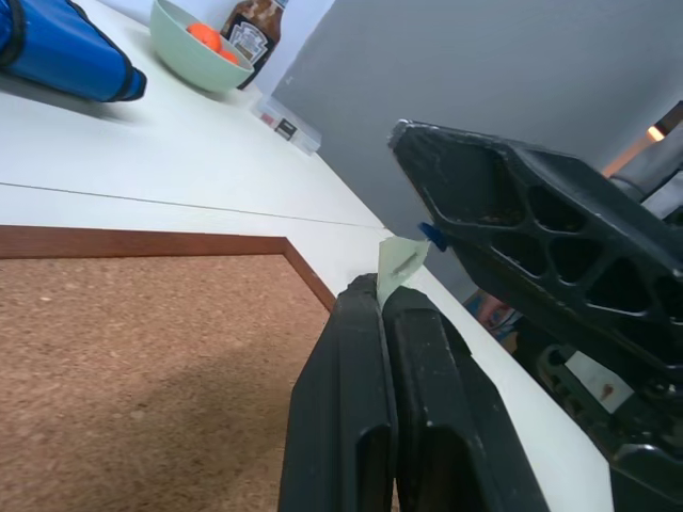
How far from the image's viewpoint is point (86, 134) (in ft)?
0.96

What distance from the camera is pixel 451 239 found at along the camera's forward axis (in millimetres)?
83

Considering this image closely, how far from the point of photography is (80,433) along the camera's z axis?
13.7cm

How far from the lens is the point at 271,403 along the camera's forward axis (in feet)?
0.67

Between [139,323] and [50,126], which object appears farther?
[50,126]

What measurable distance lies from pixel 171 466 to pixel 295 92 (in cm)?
83.4

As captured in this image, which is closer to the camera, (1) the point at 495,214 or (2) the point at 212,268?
(1) the point at 495,214

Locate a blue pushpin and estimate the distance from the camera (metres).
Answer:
(432, 236), 0.085 metres

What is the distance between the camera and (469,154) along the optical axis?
7.9cm

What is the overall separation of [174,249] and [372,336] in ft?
0.66

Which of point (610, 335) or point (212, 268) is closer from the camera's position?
point (610, 335)

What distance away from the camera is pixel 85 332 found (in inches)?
6.52

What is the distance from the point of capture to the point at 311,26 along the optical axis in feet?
2.72

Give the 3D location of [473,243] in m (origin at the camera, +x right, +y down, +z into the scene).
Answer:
(0.025, -0.002, 0.081)

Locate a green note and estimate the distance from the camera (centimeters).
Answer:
[400, 261], 9.9 centimeters

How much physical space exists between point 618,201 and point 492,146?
0.02m

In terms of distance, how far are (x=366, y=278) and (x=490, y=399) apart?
0.04 m

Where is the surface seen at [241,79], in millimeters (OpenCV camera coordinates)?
(-136, -241, 574)

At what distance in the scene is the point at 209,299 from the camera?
23.1 centimetres
